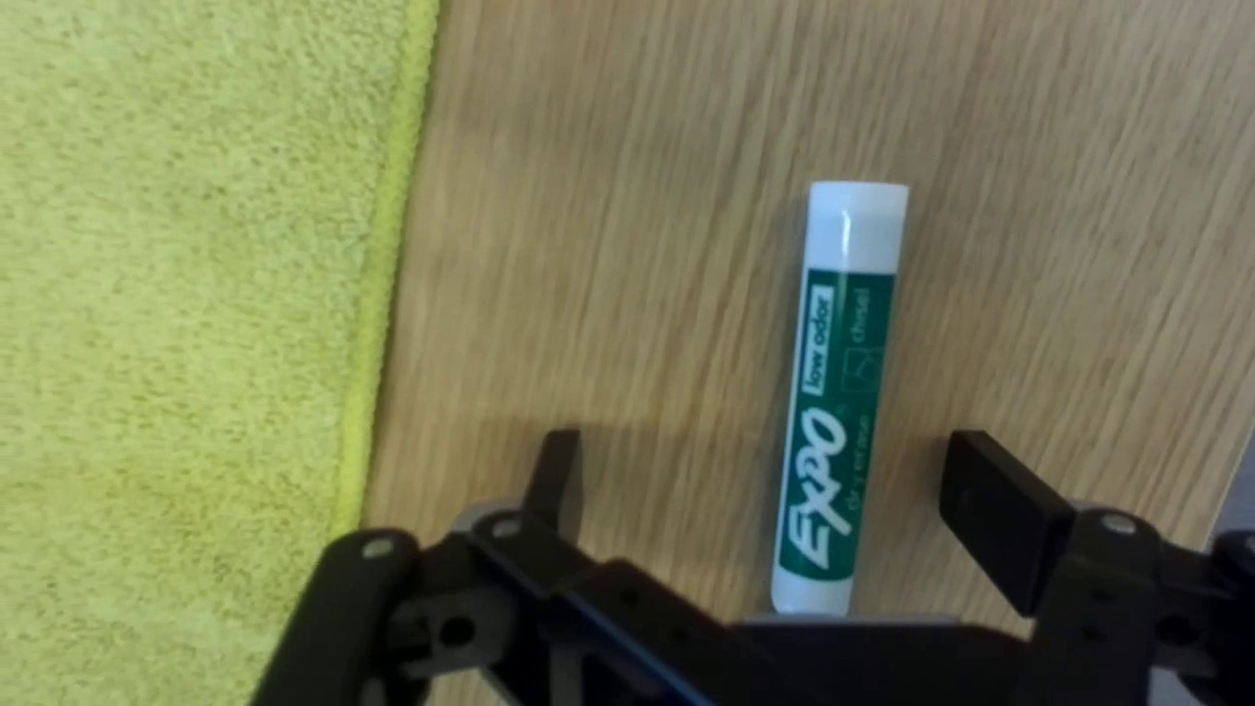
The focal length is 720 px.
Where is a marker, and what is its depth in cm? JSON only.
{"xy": [842, 392], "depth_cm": 14.1}
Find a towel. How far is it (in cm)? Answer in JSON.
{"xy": [197, 295], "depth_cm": 14.7}
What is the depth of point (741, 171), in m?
0.150
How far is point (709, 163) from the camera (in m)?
0.149
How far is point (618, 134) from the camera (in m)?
0.147
